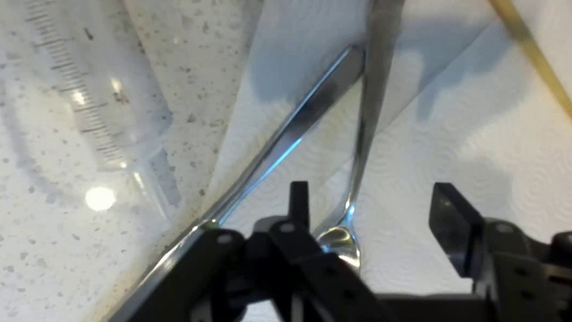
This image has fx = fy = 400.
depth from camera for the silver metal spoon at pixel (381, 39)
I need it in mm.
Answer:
196 millimeters from the camera.
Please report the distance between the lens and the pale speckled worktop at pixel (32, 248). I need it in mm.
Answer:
Around 204 millimeters.
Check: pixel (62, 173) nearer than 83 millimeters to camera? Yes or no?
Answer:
No
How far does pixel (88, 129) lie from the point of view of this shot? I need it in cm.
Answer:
It's roughly 16.4 centimeters from the lens.
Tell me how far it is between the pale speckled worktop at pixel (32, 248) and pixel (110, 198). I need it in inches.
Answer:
I get 1.9 inches.
